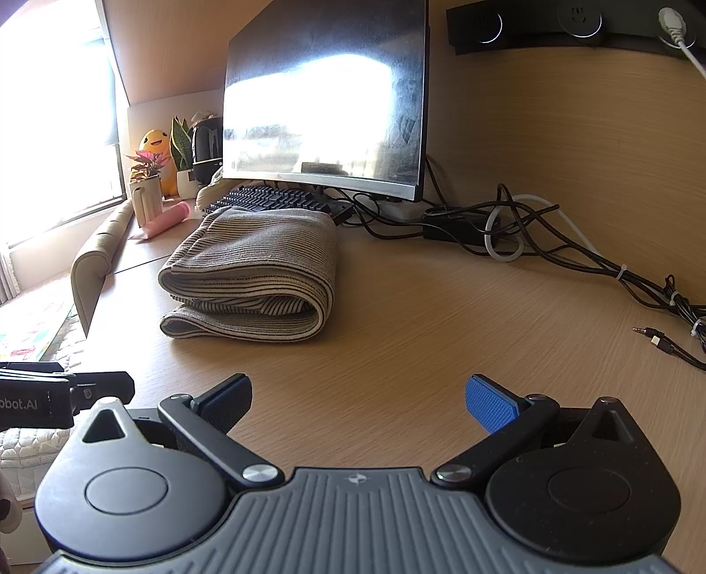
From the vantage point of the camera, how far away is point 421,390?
0.556 ft

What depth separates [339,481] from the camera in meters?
0.055

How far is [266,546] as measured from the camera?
3.8 cm

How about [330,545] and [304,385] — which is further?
[304,385]

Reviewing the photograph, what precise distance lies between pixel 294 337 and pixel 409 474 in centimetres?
16.3

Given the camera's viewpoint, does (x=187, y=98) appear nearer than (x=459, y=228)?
No

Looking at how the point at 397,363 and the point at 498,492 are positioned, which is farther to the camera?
the point at 397,363

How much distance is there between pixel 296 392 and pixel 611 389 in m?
0.186

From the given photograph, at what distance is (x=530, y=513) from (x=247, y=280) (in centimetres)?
22.6

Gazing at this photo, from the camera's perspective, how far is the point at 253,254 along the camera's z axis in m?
0.237

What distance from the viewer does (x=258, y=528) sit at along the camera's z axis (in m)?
0.042

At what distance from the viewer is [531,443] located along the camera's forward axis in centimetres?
6.7

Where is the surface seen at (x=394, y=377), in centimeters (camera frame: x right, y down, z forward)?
(1.9, 4.6, 18.1)

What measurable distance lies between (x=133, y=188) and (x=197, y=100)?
4.734 feet

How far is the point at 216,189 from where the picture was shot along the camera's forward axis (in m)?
0.906

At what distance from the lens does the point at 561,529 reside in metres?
0.036

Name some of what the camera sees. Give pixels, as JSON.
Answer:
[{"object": "dark keyboard", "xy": [269, 199]}, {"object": "monitor", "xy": [327, 102]}, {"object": "bench", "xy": [441, 318]}]

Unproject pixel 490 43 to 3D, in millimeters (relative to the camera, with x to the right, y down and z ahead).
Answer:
(186, -360, 338)
